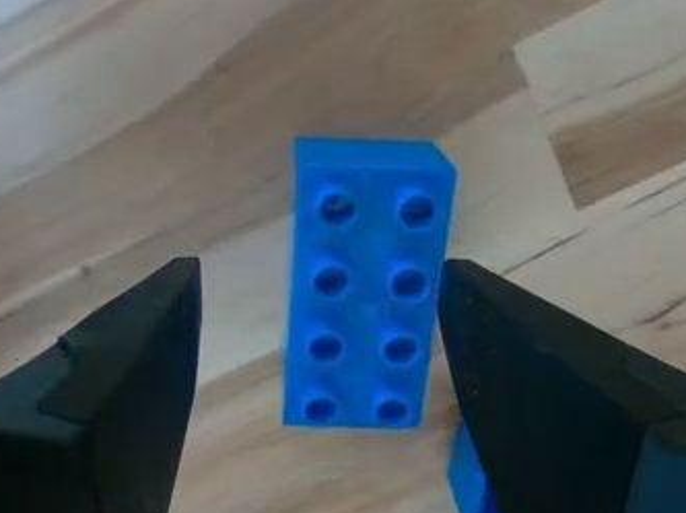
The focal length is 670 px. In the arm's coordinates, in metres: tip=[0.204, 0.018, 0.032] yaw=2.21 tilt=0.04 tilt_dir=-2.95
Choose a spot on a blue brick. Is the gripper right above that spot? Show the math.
Blue brick: at (367, 279)
Spot straight below the gripper: (322, 248)
Gap right in the picture ≈ 0.010 m
Gap up in the picture ≈ -0.007 m
Picture right, in the arm's axes = (cos(yaw), sin(yaw)) = (cos(2.21), sin(2.21)) = (-0.597, 0.803)
Picture up, in the arm's axes = (-sin(yaw), cos(yaw)) = (-0.803, -0.597)
Move = gap right · picture right + gap up · picture up = 0.010 · (-0.597, 0.803) + (-0.007) · (-0.803, -0.597) = (0.000, 0.012) m
Target = tip + move = (0.204, 0.018) + (0.000, 0.012) = (0.204, 0.030) m
Length of the move = √(0.000² + 0.012²) = 0.012 m
Lined up (within 0.02 m)? 0.012 < 0.02, so yes
